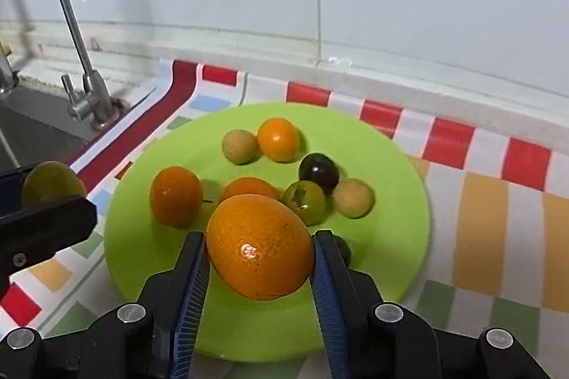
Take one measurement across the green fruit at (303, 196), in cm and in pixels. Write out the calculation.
Actual span ≈ 3.0 cm
Endpoints: (291, 184), (324, 217)
Span in the image = √((324 − 291)² + (217 − 184)²) = 47 px
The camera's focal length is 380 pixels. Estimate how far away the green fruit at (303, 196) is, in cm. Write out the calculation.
Distance from the camera = focal length × actual span / span in the image = 380 × 3.0 / 47 = 24.3 cm
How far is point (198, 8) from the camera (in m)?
0.373
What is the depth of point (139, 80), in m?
0.438
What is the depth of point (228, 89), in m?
0.380
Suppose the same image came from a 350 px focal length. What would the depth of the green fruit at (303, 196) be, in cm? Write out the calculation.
Distance from the camera = focal length × actual span / span in the image = 350 × 3.0 / 47 = 22.3 cm
